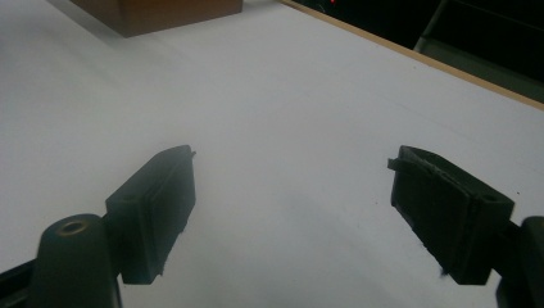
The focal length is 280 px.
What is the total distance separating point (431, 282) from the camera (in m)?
0.165

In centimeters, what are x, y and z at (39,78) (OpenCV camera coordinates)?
(-19.8, -6.4, 23.5)

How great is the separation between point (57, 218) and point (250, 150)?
0.416 ft

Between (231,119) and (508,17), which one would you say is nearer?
(231,119)

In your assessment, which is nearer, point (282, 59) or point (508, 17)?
point (282, 59)

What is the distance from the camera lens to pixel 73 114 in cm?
21.2

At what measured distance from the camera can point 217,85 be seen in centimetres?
27.4

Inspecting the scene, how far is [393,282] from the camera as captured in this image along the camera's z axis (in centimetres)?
16.1

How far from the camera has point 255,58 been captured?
327 mm

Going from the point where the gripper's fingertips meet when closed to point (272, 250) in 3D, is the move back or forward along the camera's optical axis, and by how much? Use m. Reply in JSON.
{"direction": "forward", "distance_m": 0.050}

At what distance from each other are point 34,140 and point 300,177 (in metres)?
0.186

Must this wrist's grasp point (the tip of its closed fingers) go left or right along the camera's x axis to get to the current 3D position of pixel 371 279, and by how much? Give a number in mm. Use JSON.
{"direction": "right", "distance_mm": 49}

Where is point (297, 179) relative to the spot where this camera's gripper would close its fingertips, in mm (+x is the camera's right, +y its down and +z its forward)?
(10, 12, 93)

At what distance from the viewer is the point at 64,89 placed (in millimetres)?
231

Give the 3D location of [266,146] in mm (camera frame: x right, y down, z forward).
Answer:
(-4, -5, 223)

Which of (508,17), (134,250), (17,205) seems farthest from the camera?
(508,17)

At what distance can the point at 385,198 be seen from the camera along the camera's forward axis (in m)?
0.207

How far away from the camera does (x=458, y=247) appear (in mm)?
68

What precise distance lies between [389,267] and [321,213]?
0.051 m

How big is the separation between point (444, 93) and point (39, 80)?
0.430m

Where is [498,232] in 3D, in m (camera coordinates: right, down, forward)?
(0.053, 0.018, 0.064)

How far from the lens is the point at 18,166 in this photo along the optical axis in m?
0.173

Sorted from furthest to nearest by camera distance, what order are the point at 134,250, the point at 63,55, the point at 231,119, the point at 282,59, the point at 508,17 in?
the point at 508,17 > the point at 282,59 > the point at 63,55 > the point at 231,119 > the point at 134,250

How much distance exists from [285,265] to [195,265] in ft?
0.162

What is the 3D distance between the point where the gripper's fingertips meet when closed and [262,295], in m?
0.075

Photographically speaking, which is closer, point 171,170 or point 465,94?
point 171,170

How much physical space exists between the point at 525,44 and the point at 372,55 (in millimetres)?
1244
